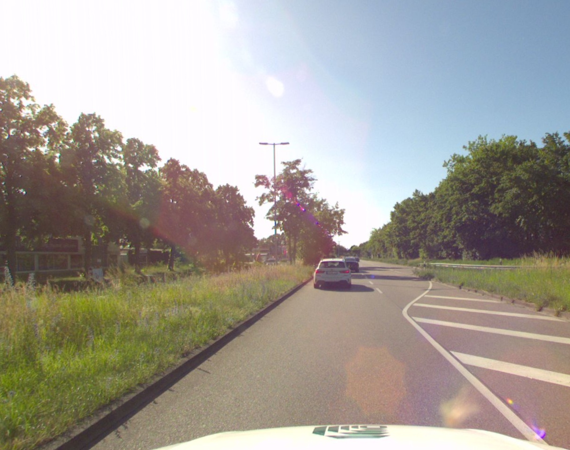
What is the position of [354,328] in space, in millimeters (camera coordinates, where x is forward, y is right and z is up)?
(9382, 1498, -2159)

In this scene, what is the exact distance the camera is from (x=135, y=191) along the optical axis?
181 feet

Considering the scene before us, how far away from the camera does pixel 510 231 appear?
42.4 meters

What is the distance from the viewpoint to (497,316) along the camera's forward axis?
1051cm

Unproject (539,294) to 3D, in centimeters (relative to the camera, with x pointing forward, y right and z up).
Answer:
(1172, 709, -190)

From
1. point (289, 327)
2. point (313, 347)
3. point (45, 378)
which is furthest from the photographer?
point (289, 327)

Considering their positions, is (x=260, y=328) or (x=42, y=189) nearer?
(x=260, y=328)

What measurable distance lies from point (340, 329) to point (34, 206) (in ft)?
97.8

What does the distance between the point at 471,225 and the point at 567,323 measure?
4067 cm

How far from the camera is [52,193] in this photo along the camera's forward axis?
36.3 m

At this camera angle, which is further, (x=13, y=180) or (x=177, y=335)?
(x=13, y=180)

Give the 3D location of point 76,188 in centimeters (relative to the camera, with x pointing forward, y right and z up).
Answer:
(3758, -1563, 264)

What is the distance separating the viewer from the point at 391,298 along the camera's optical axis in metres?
15.7

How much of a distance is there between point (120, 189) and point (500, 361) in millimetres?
51618

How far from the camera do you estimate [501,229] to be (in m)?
43.7

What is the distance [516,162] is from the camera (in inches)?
1843

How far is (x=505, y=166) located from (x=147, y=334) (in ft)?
152

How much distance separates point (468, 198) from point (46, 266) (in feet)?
154

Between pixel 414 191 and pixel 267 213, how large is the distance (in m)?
40.0

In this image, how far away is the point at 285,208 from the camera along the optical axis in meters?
42.5

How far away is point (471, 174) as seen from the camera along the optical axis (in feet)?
159

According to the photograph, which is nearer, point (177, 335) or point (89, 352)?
point (89, 352)

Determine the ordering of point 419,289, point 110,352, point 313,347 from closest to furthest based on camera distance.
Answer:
1. point 110,352
2. point 313,347
3. point 419,289
